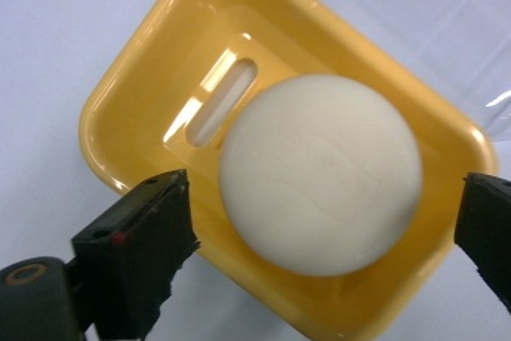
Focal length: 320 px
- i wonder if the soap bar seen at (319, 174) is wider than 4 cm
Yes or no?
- Yes
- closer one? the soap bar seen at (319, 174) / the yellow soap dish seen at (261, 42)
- The soap bar.
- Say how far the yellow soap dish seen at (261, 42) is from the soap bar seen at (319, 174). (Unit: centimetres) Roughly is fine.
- My estimate is 7 cm.
